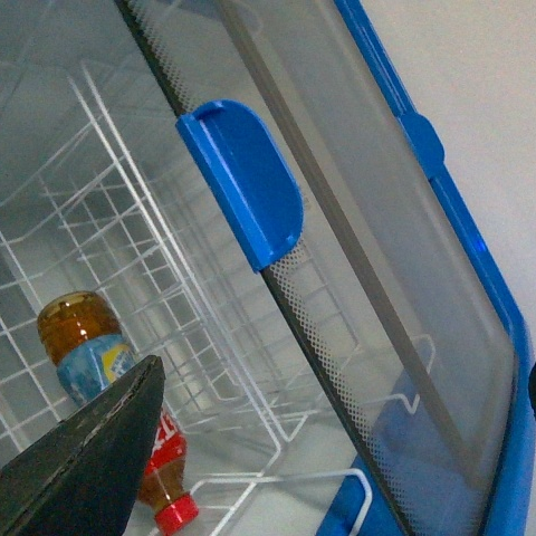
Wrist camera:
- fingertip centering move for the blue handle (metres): left by 0.036, then up by 0.003
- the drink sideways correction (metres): left by 0.189
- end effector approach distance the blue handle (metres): 0.120
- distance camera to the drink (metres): 0.365
